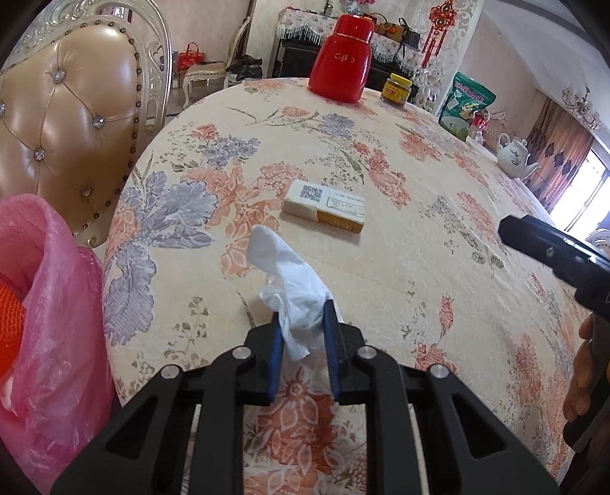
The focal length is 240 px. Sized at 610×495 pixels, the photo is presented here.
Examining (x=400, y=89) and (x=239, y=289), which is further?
(x=400, y=89)

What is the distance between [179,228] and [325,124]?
295 mm

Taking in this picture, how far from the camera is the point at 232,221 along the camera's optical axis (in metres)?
0.176

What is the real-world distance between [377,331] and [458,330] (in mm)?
80

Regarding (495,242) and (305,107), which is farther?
(305,107)

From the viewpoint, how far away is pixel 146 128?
320mm

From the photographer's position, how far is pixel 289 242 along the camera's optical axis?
17.5cm

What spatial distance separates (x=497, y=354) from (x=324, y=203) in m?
0.213

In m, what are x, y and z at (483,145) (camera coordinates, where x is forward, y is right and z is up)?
(2.743, 2.868, 1.644)

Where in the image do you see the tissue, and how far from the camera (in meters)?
(285, 274), 0.116 meters

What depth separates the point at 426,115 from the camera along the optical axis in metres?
0.726

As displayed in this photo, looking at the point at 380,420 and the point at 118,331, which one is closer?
the point at 380,420

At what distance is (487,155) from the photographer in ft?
2.263

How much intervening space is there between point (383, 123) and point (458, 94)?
0.474m

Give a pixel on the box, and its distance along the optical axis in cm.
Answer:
(324, 211), 18.4 cm

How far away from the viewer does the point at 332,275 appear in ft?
0.542

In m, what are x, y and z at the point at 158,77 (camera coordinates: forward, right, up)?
(0.271, -0.253, 0.297)

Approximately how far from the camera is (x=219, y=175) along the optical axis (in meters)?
0.208

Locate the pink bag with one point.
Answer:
(48,289)

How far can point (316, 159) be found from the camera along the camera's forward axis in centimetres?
26.5
